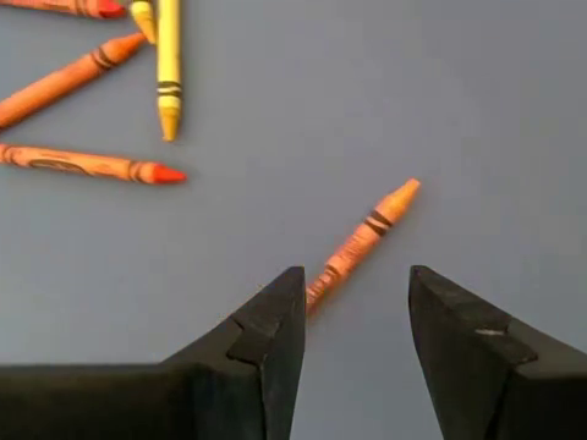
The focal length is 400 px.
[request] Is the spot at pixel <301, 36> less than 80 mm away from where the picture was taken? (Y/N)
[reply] N
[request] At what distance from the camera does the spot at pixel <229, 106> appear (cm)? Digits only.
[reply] 16.7
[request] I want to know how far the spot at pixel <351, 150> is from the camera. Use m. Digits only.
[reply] 0.153
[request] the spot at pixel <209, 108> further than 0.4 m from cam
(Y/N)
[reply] N
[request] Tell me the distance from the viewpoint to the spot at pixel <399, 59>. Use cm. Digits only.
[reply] 15.2
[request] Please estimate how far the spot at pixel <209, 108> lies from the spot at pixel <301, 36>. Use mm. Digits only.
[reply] 48
